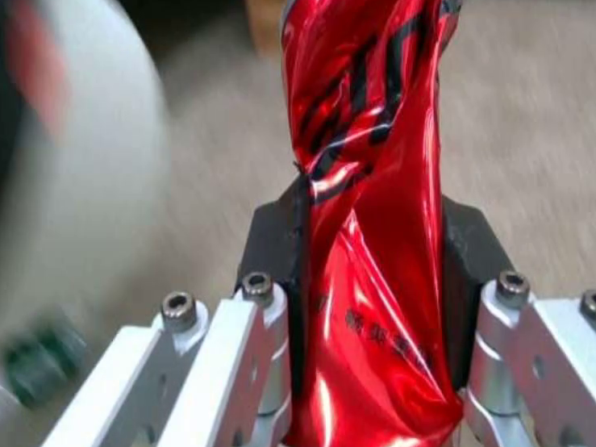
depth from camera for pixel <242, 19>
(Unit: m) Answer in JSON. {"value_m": 0.964}
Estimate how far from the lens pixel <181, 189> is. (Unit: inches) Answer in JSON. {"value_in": 23.2}
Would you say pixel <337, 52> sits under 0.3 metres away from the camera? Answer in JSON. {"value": true}
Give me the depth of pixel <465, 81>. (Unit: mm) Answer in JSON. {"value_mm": 667}
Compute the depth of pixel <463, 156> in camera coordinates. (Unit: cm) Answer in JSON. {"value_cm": 55.1}
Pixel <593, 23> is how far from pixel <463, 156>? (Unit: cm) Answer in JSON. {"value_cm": 44.9}
